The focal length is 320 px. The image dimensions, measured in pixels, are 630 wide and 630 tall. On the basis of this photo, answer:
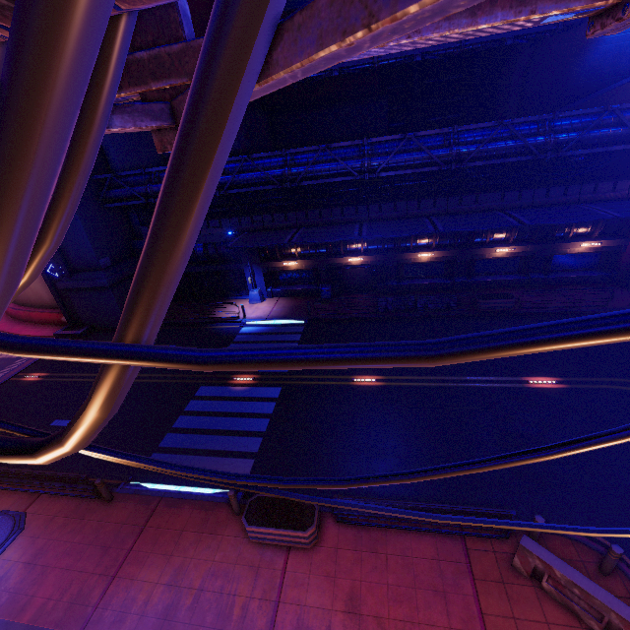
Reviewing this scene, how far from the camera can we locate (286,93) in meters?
29.3

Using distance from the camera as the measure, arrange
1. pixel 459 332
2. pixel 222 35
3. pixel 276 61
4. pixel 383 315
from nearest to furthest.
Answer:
pixel 222 35 → pixel 276 61 → pixel 459 332 → pixel 383 315

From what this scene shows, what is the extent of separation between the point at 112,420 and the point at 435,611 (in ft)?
49.8

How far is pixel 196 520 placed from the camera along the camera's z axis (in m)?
10.4

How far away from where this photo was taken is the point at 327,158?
797 inches

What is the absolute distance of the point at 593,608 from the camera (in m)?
7.08

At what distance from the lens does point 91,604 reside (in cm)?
867

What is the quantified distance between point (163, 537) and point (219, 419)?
16.9 ft

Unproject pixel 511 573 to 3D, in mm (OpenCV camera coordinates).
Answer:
(5119, 6736, 8211)

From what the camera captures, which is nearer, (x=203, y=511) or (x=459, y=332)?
(x=203, y=511)

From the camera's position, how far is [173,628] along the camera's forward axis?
802 cm

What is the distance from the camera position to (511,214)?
18609 mm

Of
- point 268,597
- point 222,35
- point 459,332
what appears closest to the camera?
point 222,35

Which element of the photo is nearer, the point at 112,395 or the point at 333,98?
the point at 112,395

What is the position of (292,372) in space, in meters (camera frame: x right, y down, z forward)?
(-1.21, 3.14, 17.19)

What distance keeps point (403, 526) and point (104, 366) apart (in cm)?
1046

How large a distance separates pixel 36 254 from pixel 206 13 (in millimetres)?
28627

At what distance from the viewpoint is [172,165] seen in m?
1.21

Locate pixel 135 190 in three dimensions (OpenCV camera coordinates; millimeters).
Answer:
(-12716, -8814, 22297)

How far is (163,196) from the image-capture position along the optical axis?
1.28 m

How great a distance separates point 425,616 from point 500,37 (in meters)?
26.6

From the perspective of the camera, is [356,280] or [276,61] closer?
[276,61]

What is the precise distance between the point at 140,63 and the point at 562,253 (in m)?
26.9
